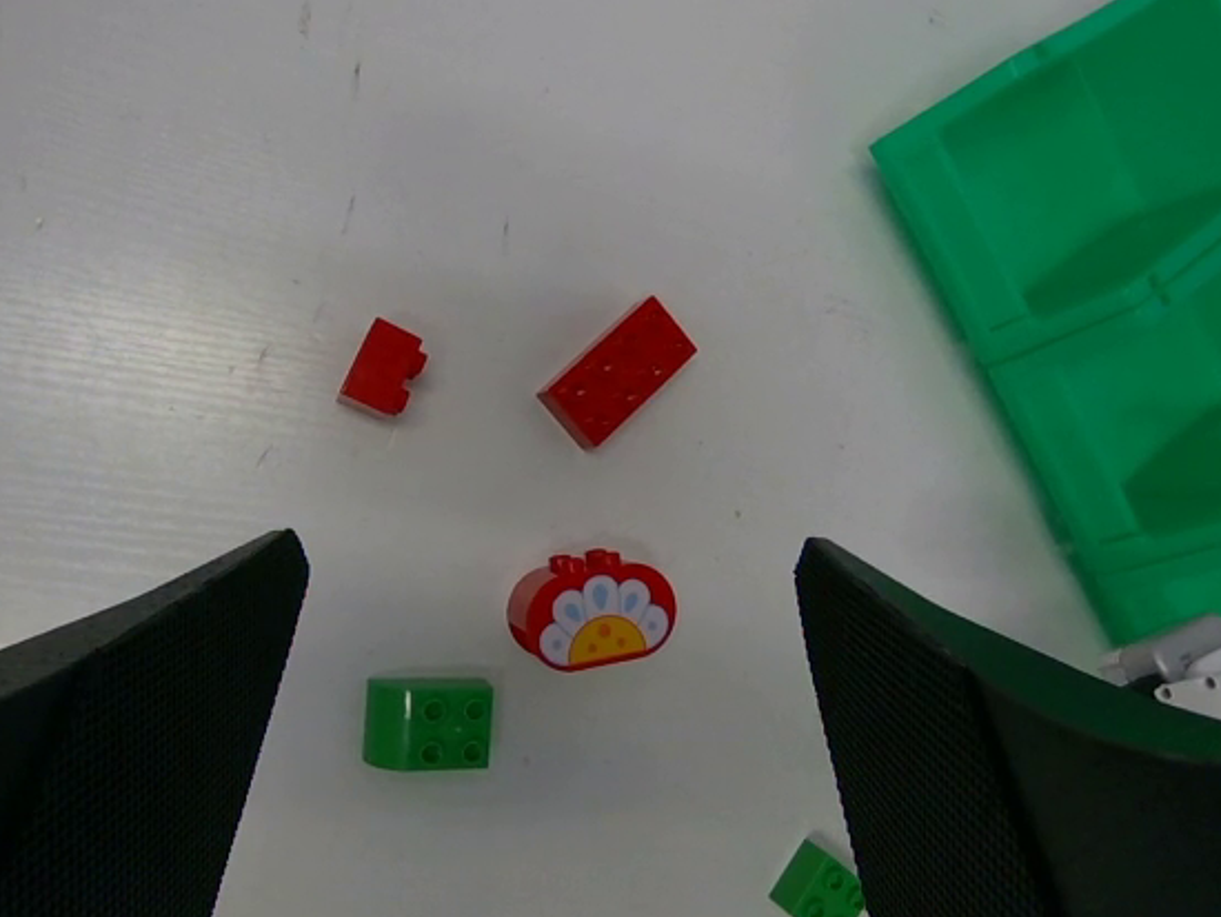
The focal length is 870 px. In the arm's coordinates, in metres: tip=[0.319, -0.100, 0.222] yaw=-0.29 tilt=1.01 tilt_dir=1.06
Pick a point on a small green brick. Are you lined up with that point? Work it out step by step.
Small green brick: at (429, 722)
Spot straight below the gripper: (397, 533)
Gap right in the picture ~ 0.011 m
Gap up in the picture ~ -0.071 m
Picture right, in the arm's axes = (cos(yaw), sin(yaw)) = (cos(-0.29), sin(-0.29)) = (0.958, -0.286)
Picture up, in the arm's axes = (-sin(yaw), cos(yaw)) = (0.286, 0.958)
Move = gap right * picture right + gap up * picture up = 0.011 * (0.958, -0.286) + (-0.071) * (0.286, 0.958) = (-0.010, -0.071) m
Goal = tip + move = (0.319, -0.100) + (-0.010, -0.071) = (0.309, -0.171) m
Distance to move = sqrt((-0.010)**2 + (-0.071)**2) = 0.072 m
Lined up (within 0.02 m)? 0.072 >= 0.02, so no
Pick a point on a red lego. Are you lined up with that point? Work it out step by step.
Red lego: at (644, 349)
Spot straight below the gripper: (397, 533)
Gap right in the picture ~ 0.097 m
Gap up in the picture ~ 0.078 m
Picture right, in the arm's axes = (cos(yaw), sin(yaw)) = (cos(-0.29), sin(-0.29)) = (0.958, -0.286)
Picture up, in the arm's axes = (-sin(yaw), cos(yaw)) = (0.286, 0.958)
Move = gap right * picture right + gap up * picture up = 0.097 * (0.958, -0.286) + 0.078 * (0.286, 0.958) = (0.115, 0.047) m
Goal = tip + move = (0.319, -0.100) + (0.115, 0.047) = (0.434, -0.053) m
Distance to move = sqrt(0.115**2 + 0.047**2) = 0.124 m
Lined up (within 0.02 m)? 0.124 >= 0.02, so no
